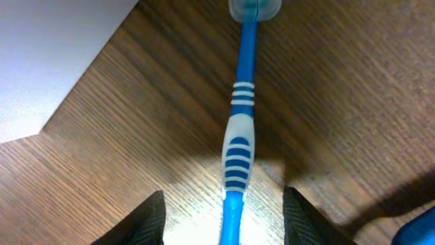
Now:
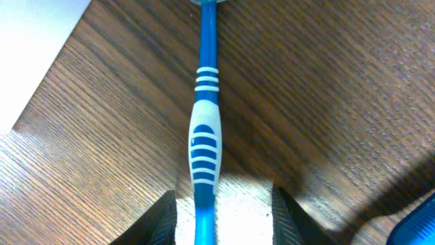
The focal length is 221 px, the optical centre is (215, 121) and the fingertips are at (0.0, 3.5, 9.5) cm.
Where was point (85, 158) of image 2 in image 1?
[115, 162]
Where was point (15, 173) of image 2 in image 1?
[41, 174]
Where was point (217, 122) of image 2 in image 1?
[252, 134]
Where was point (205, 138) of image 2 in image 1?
[241, 149]
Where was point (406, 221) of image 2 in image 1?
[412, 224]
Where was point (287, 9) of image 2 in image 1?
[320, 32]
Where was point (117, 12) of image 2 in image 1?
[159, 24]
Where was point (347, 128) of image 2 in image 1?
[367, 144]
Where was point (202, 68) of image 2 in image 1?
[239, 83]
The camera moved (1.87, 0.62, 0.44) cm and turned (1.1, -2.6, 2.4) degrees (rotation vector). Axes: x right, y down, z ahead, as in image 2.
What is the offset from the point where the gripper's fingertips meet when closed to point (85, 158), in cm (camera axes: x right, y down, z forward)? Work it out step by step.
In image 1: (115, 162)
Lens distortion: small
Corrected for the turn = (115, 162) rotated by (-1.1, 2.6, -2.4) degrees = (128, 169)
Disparity in x = 128 - 85 = 43 px
Pixels from centre = 128 - 215 = -87 px
Depth = (focal length · move right - pixels from centre · move ahead) / disparity = (221 · 1.87 - (-87) · 0.44) / 43 = (413.27 - (-38.28)) / 43 = 451.55 / 43 = 10.5 cm
Right of the camera = (x - centre x) · depth / focal length = (85 - 215) · 10.5 / 221 = -6.2 cm
Down from the camera = (y - centre y) · depth / focal length = (158 - 121) · 10.5 / 221 = 1.8 cm
Offset = (right, down, depth) - fingertips = (-6.2, 1.8, 10.5) - (0.0, 3.5, 9.5) = (-6.2, -1.7, 1.0) cm
Is that point where the fingertips would close? no
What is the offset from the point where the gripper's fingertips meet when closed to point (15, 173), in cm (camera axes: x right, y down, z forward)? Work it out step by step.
In image 1: (41, 174)
Lens distortion: small
Corrected for the turn = (41, 174) rotated by (-1.1, 2.6, -2.4) degrees = (58, 183)
Disparity in x = 58 - 15 = 43 px
Pixels from centre = 58 - 215 = -157 px
Depth = (focal length · move right - pixels from centre · move ahead) / disparity = (221 · 1.87 - (-157) · 0.44) / 43 = (413.27 - (-69.08)) / 43 = 482.35 / 43 = 11.2 cm
Right of the camera ≈ -10.3 cm
Down from the camera ≈ 2.7 cm
Offset = (right, down, depth) - fingertips = (-10.3, 2.7, 11.2) - (0.0, 3.5, 9.5) = (-10.3, -0.8, 1.7) cm
Is that point where the fingertips would close? no
